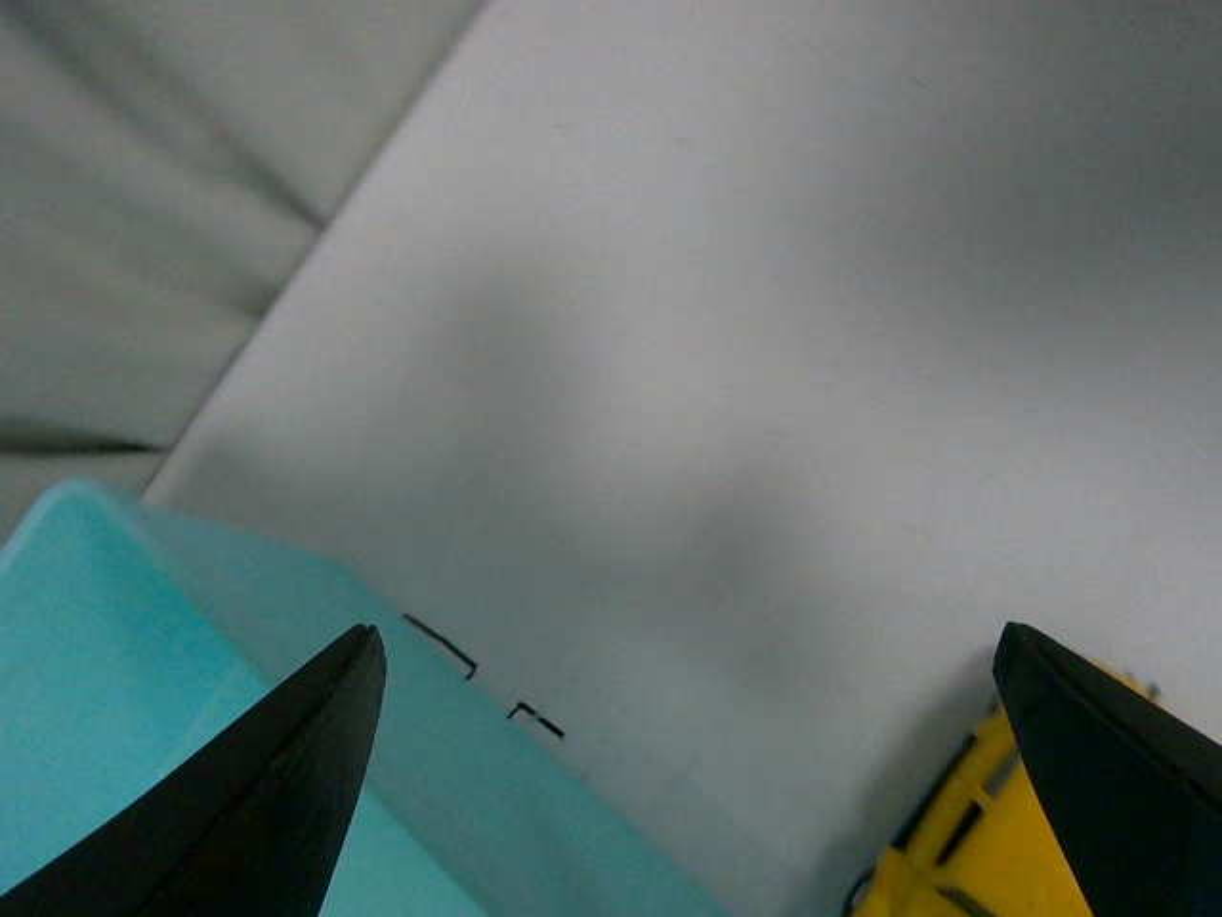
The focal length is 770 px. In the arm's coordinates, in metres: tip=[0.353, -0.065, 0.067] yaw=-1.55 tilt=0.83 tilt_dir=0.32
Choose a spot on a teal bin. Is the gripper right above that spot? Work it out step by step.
Teal bin: pixel (115, 652)
Going straight down, the gripper lands at: (773, 656)
Gap right in the picture: about -0.189 m
Gap up in the picture: about -0.004 m
Picture right, in the arm's axes = (cos(yaw), sin(yaw)) = (cos(-1.55), sin(-1.55)) = (0.021, -1.000)
Picture up, in the arm's axes = (-sin(yaw), cos(yaw)) = (1.000, 0.021)
Move = gap right * picture right + gap up * picture up = -0.189 * (0.021, -1.000) + (-0.004) * (1.000, 0.021) = (-0.008, 0.189) m
Goal = tip + move = (0.353, -0.065) + (-0.008, 0.189) = (0.345, 0.124) m
Distance to move = sqrt((-0.008)^2 + 0.189^2) = 0.189 m
Lined up (within 0.02 m)? 0.189 >= 0.02, so no
